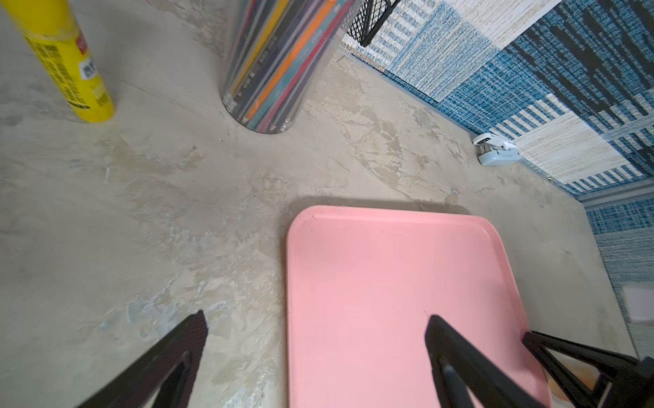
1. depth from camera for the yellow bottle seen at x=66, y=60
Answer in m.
0.13 m
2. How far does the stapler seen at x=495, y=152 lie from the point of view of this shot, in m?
0.40 m
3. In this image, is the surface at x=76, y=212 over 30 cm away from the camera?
No
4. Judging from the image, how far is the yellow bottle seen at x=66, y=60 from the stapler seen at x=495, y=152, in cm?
53 cm
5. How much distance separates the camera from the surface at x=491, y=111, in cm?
44 cm
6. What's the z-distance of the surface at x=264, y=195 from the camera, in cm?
22 cm
